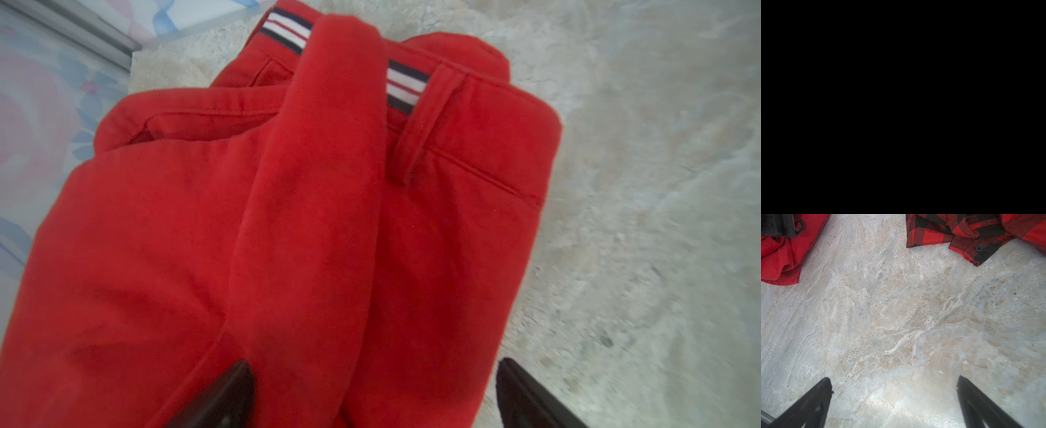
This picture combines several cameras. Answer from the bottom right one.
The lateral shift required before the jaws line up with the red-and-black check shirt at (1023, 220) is 7.2 inches to the right.
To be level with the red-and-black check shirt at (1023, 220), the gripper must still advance 6.2 inches.
